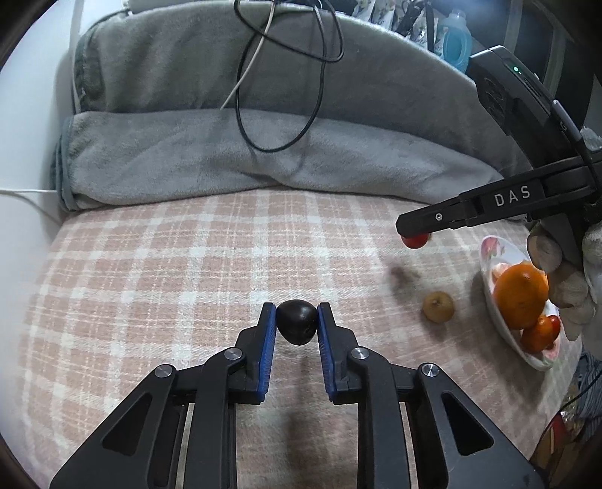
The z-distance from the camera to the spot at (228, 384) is 6.5 cm.
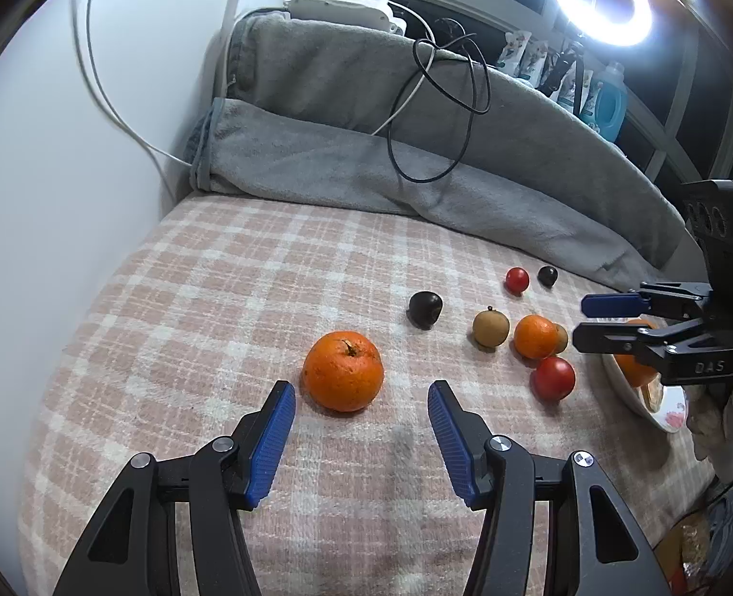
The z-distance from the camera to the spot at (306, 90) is 26.6 cm.
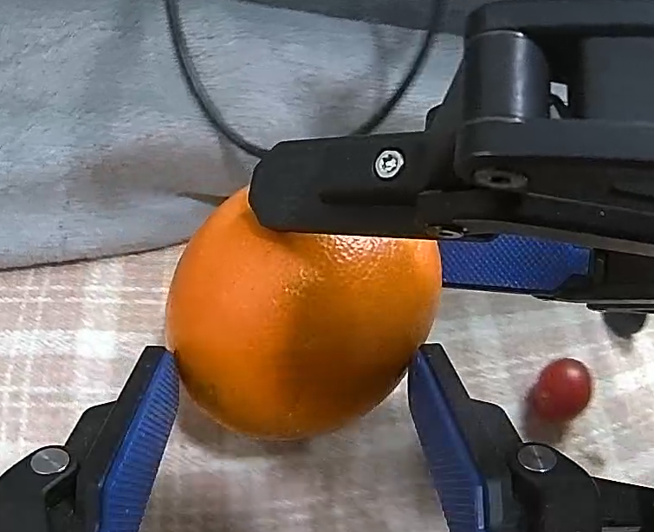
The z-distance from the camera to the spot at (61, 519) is 6.5 cm.
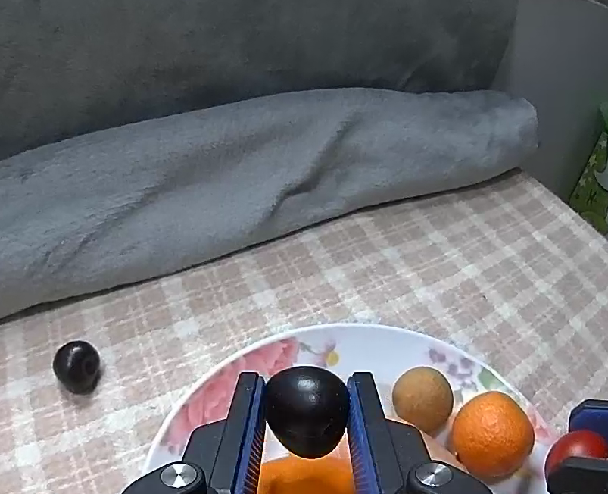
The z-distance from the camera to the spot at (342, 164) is 31.7 cm.
